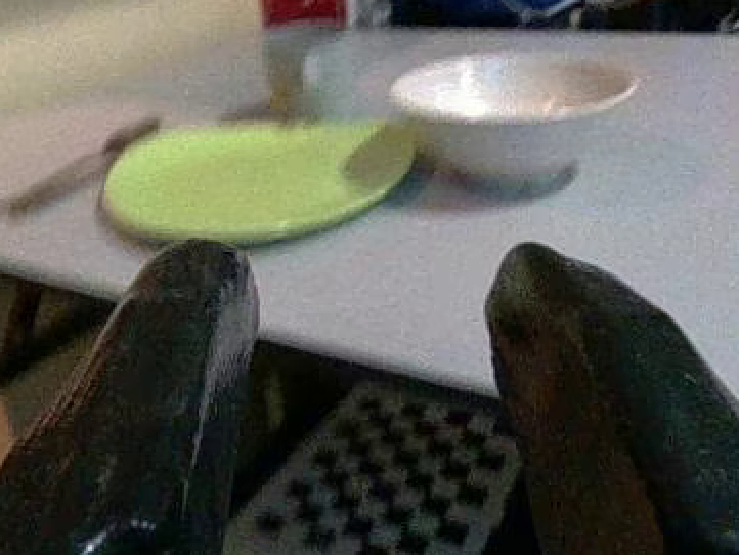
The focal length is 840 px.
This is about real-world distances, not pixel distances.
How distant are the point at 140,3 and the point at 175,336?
0.975 meters

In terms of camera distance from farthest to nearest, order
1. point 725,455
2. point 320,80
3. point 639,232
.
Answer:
1. point 320,80
2. point 639,232
3. point 725,455

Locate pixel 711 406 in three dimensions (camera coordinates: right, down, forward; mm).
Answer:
(27, 10, 68)

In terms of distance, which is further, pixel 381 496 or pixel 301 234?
pixel 381 496

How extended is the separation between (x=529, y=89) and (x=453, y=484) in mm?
466

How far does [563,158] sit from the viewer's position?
0.514 meters

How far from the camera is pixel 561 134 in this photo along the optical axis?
19.28 inches

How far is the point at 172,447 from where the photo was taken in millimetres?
63

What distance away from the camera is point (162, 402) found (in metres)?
0.066

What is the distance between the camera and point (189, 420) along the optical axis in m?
0.066

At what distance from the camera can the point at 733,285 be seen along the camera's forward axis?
16.42 inches

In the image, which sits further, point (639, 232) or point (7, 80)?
point (7, 80)

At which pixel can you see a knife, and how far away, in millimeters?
[72,168], 628 millimeters

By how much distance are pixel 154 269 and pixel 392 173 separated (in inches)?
18.25

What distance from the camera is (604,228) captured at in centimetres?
47.8

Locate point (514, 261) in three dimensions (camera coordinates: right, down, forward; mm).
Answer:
(18, -2, 106)

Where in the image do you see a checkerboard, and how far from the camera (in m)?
(389, 510), 0.879 m

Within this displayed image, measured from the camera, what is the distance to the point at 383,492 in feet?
2.956

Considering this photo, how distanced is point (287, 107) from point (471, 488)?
0.454 m
